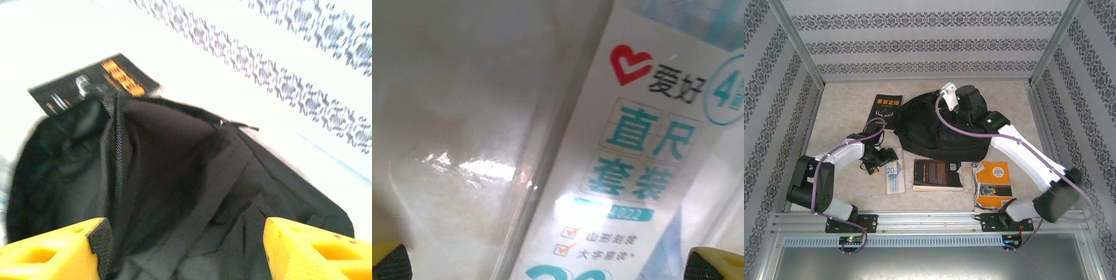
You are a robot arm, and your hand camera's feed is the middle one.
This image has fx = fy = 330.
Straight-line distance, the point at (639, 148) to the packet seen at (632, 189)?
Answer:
1.5 cm.
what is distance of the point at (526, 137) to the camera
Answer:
9.2 cm.
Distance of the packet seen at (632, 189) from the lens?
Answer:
10.3 cm.
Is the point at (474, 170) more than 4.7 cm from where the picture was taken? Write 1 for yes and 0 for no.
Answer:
1
